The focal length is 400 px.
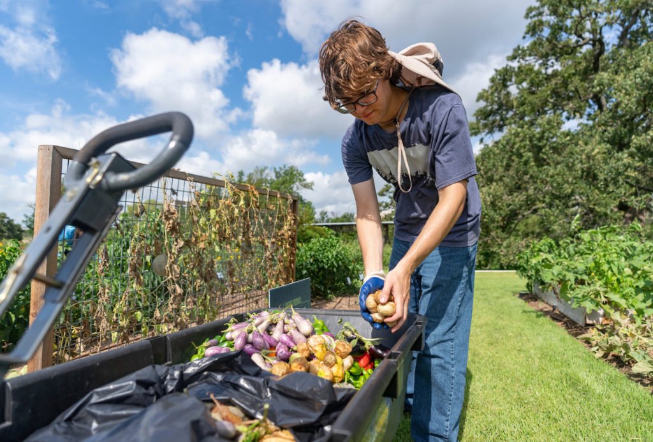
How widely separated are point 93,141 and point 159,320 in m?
2.63

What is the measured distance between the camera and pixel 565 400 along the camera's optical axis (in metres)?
2.78

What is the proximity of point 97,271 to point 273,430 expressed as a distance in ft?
7.36

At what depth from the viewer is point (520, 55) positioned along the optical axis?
15.6 meters

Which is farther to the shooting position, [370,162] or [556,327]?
[556,327]

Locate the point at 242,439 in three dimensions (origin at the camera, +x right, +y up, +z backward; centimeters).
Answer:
(-20, -51, -95)

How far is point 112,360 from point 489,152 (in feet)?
53.2

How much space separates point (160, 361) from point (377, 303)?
0.86 m

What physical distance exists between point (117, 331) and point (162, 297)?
42cm

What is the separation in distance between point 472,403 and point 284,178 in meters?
47.5

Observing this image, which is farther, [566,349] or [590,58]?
[590,58]

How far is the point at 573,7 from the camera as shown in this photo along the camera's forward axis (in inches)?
542

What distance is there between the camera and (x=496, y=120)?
1756cm

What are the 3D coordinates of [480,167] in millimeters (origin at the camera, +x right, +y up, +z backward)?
(6096, 2120, -15977)

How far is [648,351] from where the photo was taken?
3086 mm

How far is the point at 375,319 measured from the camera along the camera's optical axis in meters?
1.61

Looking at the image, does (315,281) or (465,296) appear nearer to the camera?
(465,296)

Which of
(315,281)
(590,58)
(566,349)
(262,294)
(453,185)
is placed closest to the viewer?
(453,185)

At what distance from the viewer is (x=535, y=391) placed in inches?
117

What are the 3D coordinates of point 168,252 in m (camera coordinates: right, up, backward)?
(-1.22, -0.24, -3.10)

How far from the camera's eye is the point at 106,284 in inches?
111

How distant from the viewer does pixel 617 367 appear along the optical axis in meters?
3.46

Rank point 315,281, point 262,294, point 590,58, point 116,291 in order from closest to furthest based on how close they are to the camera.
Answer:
1. point 116,291
2. point 262,294
3. point 315,281
4. point 590,58
